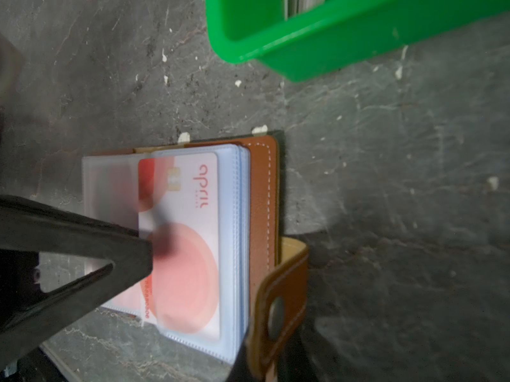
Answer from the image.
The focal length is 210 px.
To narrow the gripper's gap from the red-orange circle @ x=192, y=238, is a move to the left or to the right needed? left
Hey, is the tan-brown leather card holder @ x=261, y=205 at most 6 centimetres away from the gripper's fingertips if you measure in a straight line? Yes
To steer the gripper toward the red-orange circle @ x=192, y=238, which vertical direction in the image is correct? up
